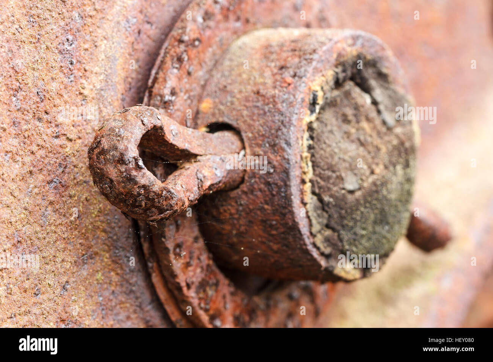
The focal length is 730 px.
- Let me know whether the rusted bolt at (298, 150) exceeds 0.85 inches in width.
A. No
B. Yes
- B
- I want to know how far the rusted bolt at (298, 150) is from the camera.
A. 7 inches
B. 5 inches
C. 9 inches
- B
